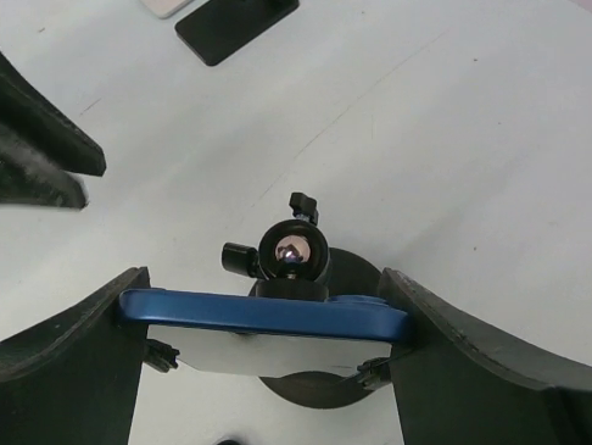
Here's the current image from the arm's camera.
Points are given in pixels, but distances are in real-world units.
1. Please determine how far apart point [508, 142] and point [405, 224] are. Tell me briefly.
The distance from point [508, 142] to point [405, 224] is 108 mm.
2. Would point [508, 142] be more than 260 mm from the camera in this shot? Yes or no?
yes
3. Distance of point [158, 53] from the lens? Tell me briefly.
From the lens, point [158, 53] is about 470 mm away.
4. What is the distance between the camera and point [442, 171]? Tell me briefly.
The camera's distance to point [442, 171] comes out to 378 mm.
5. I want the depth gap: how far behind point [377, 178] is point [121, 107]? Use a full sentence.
The front-to-back separation from point [377, 178] back to point [121, 107] is 66 mm.
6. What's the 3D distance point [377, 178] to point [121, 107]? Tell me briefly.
The distance from point [377, 178] to point [121, 107] is 252 mm.
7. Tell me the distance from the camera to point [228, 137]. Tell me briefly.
The distance from the camera to point [228, 137] is 417 mm.
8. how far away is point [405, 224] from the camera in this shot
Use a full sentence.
The estimated depth of point [405, 224] from the camera is 364 mm.
